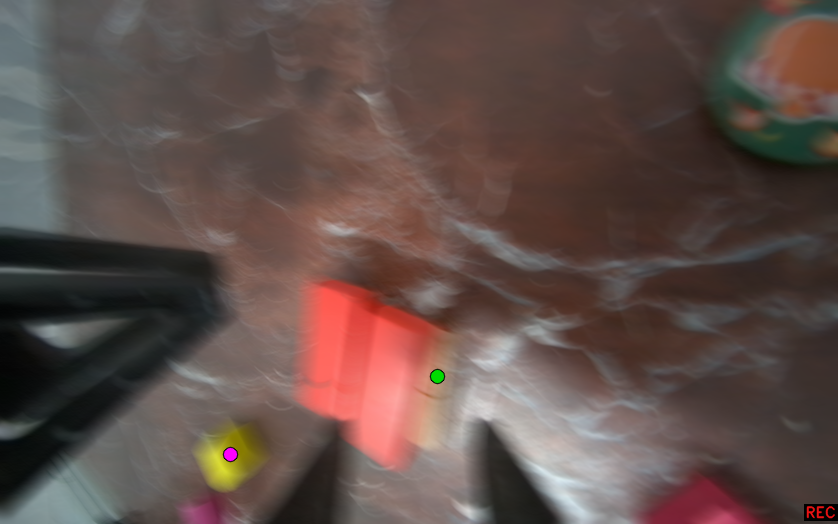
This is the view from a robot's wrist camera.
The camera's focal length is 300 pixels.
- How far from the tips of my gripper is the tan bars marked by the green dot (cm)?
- Around 3.9 centimetres.
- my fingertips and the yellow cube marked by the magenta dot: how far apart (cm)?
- Around 18.7 centimetres.
